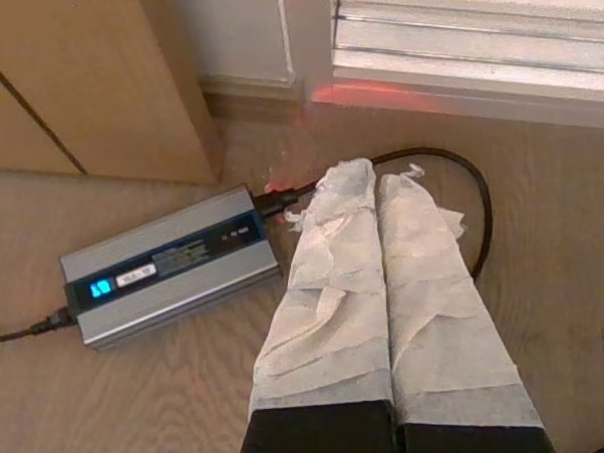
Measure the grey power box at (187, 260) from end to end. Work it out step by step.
Actual span ≈ 22.2 cm
Edges: (69, 307), (264, 230)
Span in pixels = sqrt((264 - 69)^2 + (307 - 230)^2) = 210 px
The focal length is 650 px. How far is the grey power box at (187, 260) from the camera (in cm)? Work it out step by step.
Depth = focal length * actual span / span in pixels = 650 * 22.2 / 210 = 68.7 cm
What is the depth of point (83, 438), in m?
0.699
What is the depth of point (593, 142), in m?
0.799
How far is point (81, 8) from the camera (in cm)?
47.5
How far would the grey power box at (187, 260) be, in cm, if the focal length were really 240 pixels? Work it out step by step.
Depth = focal length * actual span / span in pixels = 240 * 22.2 / 210 = 25.4 cm
